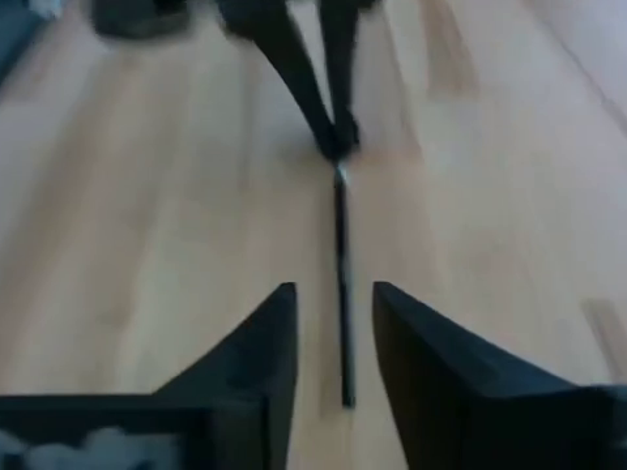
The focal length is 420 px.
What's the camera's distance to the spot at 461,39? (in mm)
The distance between the lens and the spot at 461,39 is 273 millimetres.
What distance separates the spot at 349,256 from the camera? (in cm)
From where the picture was taken, the spot at 349,256 is about 18.3 centimetres away.
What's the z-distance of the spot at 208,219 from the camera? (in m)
The range from the camera to the spot at 208,219 is 0.203 metres.
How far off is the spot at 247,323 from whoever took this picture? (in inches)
From where the picture was taken, the spot at 247,323 is about 3.2 inches away.
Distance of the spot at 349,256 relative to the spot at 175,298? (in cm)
A string stretched from the spot at 175,298 to the spot at 349,256 would measure 7.6 centimetres.
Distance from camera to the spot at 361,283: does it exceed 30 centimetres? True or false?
False
